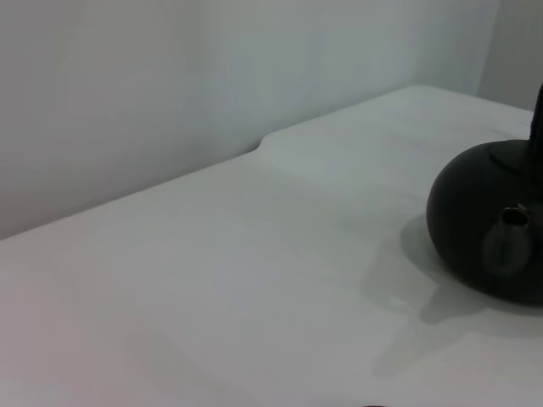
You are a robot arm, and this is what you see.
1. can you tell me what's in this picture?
a rounded black pot with a short spout sits on a plain white surface at the right, with a pale wall behind it.
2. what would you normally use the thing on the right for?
it looks like a teapot or kettle, so it's for pouring hot drinks like tea.
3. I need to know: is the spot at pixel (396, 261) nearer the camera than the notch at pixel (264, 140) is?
yep
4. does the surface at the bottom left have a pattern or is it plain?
plain, no pattern
